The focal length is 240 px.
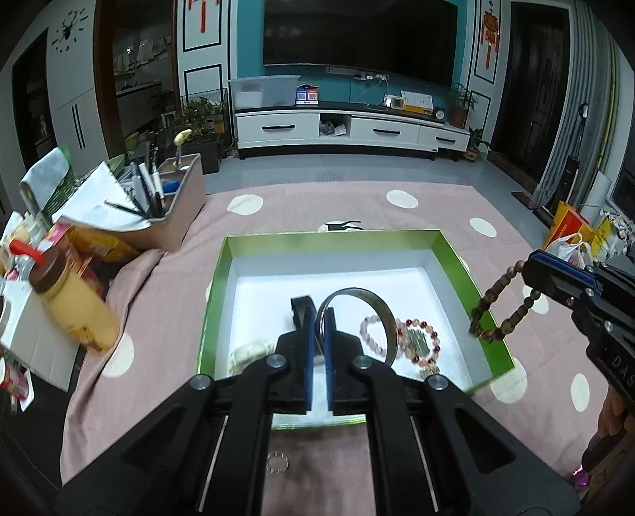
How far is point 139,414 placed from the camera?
0.163 m

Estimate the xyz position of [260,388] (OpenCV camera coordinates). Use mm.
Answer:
(-18, 42, 65)

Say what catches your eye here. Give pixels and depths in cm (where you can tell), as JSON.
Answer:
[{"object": "yellow bottle", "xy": [76, 302]}, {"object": "green box", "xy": [456, 272], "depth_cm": 26.2}, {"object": "white box", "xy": [24, 334]}, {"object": "pink bead bracelet", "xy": [413, 345]}, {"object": "pen holder", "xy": [175, 206], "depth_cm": 33.2}, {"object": "silver bangle", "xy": [377, 306]}]

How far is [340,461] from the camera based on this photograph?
161mm

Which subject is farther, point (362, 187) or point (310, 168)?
point (310, 168)

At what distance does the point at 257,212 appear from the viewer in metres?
0.434

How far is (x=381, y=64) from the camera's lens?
1.509 metres

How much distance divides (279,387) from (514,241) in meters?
0.572

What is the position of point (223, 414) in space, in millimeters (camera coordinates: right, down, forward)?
(-31, 54, 63)

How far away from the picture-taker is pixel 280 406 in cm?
6.6

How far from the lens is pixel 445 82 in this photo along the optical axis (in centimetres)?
161.6

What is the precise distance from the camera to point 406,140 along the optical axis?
1.774 m

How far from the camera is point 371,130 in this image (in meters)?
1.691

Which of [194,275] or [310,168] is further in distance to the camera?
[310,168]

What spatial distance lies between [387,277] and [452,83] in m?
2.415

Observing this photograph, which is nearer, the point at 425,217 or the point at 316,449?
the point at 316,449

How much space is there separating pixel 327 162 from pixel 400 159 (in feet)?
2.162

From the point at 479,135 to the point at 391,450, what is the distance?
2.907 metres
